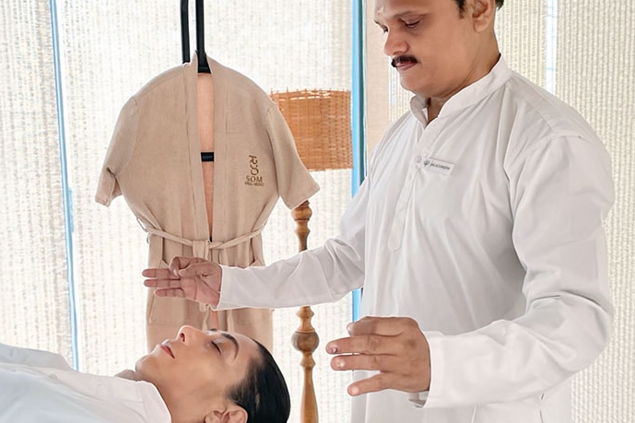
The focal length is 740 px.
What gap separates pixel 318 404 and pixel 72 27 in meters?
1.79

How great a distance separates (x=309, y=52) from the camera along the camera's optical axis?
9.74ft

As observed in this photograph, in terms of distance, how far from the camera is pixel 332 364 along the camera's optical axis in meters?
1.06

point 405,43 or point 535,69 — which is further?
point 535,69

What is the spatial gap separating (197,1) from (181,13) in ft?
0.25

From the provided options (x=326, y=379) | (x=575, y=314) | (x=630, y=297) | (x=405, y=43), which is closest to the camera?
(x=575, y=314)

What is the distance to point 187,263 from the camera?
1.89 meters

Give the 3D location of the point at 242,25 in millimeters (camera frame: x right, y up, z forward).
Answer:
(-287, 712, 2822)

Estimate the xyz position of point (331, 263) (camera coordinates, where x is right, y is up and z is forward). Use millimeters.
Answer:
(36, -137, 1955)

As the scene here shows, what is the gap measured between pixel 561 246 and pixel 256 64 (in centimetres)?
182

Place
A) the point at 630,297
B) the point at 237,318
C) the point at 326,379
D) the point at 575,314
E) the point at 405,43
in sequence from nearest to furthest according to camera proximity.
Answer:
the point at 575,314, the point at 405,43, the point at 630,297, the point at 237,318, the point at 326,379

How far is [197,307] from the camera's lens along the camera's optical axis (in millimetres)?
2307

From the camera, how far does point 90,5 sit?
102 inches

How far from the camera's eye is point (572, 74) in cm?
214

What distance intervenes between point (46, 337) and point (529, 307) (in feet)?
6.27

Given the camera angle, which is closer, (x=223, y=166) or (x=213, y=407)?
(x=213, y=407)

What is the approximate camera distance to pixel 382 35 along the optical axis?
122 inches

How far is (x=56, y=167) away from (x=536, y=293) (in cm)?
187

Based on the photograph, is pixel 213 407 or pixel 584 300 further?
pixel 213 407

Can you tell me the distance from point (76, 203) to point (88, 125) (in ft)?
0.93

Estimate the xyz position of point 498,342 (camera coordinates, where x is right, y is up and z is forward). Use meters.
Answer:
(0.29, -0.21, 1.19)

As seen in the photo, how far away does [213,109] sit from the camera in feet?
7.55

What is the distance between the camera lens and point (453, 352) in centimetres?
116
